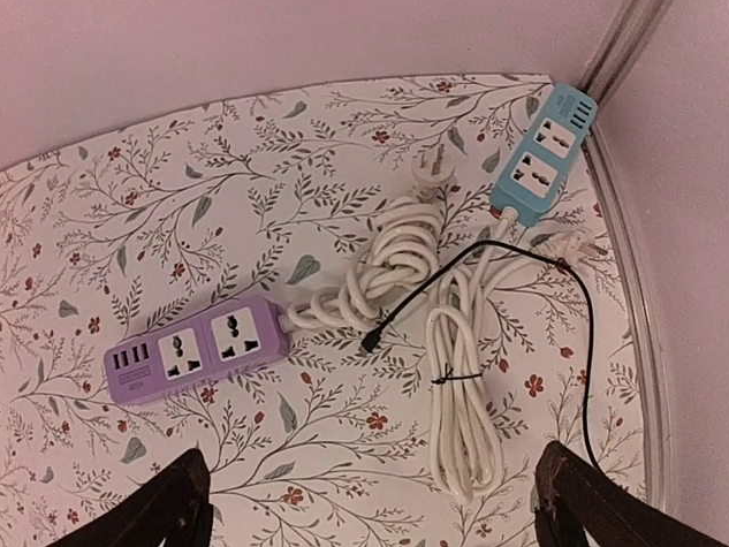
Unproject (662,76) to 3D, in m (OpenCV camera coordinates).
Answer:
(0.283, -0.186, 0.264)

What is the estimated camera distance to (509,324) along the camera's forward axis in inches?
11.78

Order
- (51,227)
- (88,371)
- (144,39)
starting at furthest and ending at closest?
(51,227)
(88,371)
(144,39)

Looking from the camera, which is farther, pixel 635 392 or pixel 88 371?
pixel 88 371

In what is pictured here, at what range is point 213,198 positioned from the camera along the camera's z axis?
0.343 m

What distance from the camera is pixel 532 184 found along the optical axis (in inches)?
11.78

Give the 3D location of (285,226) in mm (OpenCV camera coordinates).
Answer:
(-68, -40, 331)

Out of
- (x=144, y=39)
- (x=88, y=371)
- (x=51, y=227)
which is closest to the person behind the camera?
(x=144, y=39)

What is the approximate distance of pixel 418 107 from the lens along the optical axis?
36.0 centimetres

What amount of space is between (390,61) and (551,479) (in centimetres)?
37.6

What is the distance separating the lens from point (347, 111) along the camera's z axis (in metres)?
0.362

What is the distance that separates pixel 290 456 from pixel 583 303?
271 mm

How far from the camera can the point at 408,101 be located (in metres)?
0.362

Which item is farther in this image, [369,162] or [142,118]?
[142,118]

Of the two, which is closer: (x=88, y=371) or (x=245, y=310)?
(x=245, y=310)

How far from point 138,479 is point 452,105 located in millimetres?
459

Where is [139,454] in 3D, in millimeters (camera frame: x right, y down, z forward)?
(-198, 159, 282)

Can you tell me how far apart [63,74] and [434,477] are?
50.1 cm

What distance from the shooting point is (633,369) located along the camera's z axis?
0.921ft

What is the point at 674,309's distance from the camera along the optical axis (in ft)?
0.977

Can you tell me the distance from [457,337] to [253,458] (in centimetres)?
18.4

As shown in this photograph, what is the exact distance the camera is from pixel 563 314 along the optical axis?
298 millimetres

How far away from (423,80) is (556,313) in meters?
0.263
